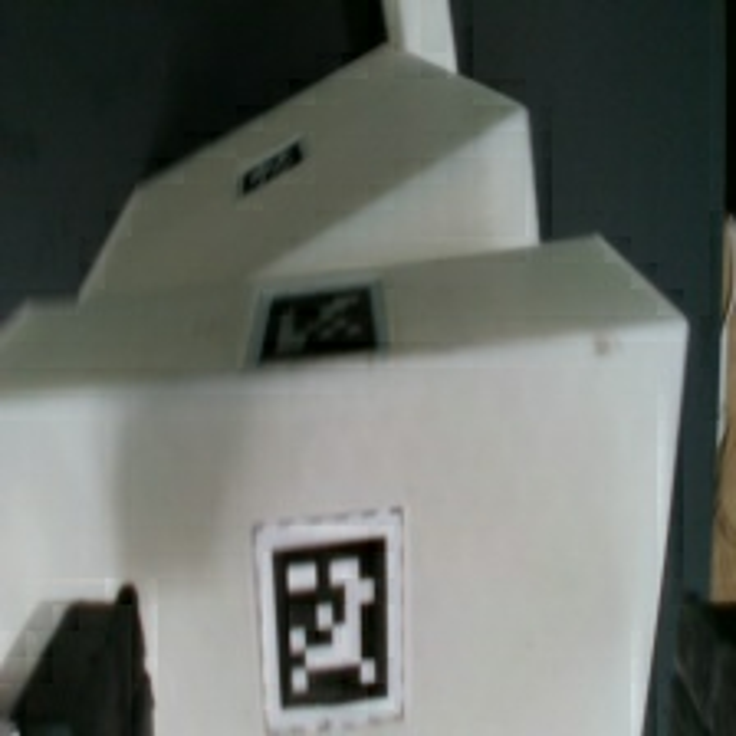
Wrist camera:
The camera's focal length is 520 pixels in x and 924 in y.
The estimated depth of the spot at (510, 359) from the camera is 0.087 meters.
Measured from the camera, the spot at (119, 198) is 0.231 meters away.
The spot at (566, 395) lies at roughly 0.088 meters from the camera.
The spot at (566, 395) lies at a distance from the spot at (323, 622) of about 0.048 meters.
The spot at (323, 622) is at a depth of 0.093 meters.
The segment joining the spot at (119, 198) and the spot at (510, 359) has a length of 0.201 meters.
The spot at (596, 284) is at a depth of 0.099 meters.
